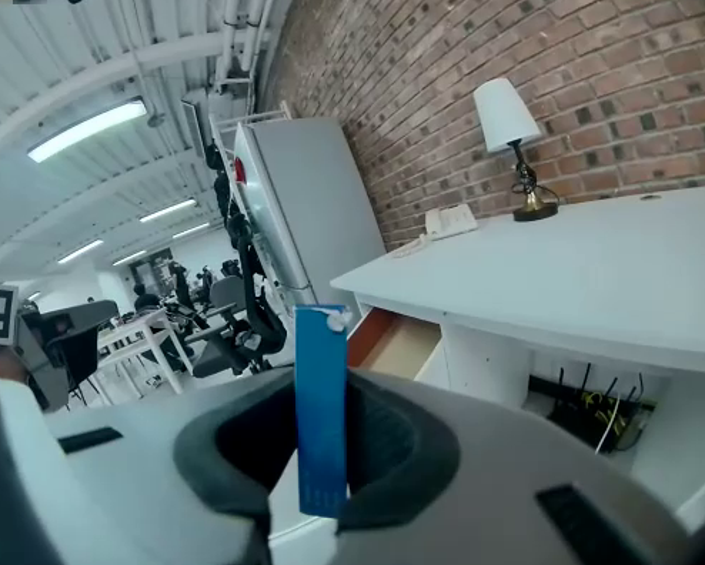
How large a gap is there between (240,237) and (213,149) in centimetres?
76.8

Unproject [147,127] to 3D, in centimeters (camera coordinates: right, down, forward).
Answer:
(-229.2, -175.6, 141.5)

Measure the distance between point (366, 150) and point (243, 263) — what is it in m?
0.882

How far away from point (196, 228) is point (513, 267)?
14.903 ft

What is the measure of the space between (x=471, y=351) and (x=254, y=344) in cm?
97.8

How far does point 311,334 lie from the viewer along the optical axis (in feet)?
0.306

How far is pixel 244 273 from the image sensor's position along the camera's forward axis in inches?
38.95

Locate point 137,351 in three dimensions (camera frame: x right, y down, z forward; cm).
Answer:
(-168.0, 60.8, 119.6)

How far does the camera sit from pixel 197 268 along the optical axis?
3.590 m

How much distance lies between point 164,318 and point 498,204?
2501 millimetres

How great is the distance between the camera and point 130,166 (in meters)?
1.783

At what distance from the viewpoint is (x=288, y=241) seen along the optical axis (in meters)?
0.896

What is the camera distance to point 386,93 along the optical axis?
2.497 feet

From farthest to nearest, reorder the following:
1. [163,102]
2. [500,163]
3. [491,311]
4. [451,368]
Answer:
[163,102], [500,163], [451,368], [491,311]

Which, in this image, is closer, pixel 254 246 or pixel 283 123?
pixel 283 123

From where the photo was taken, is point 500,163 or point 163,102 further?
point 163,102

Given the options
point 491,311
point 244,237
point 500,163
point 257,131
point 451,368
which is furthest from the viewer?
point 244,237

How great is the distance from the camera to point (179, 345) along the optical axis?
166.6 centimetres

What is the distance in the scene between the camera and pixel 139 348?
3.956 feet

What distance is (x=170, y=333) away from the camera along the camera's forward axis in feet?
5.230

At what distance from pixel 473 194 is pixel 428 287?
1.913ft

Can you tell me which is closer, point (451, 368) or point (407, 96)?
point (451, 368)

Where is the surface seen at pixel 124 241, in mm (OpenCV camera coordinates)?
(-4266, -687, 2694)
